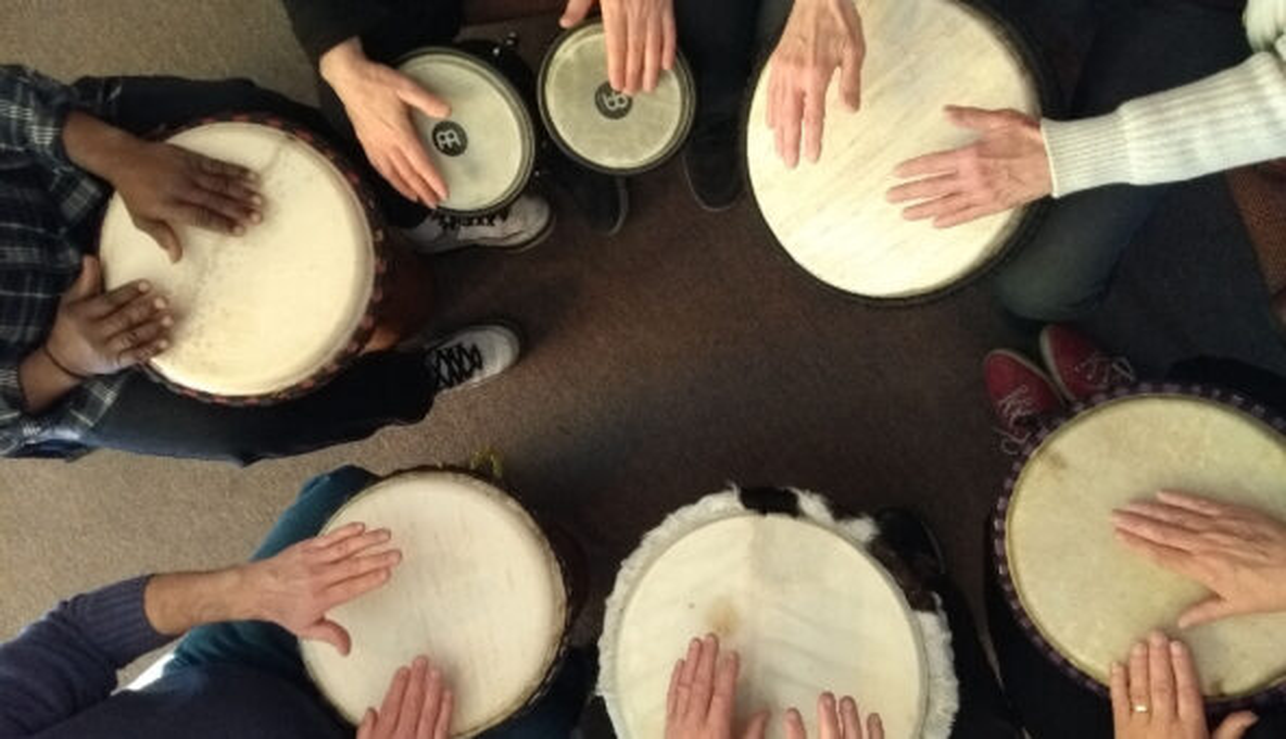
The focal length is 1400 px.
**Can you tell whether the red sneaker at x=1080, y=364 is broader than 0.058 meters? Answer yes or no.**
Yes.

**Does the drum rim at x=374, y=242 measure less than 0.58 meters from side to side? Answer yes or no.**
Yes.

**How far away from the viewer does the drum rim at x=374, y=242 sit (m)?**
1.71 meters.

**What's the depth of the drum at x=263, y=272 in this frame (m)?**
1.70 meters.

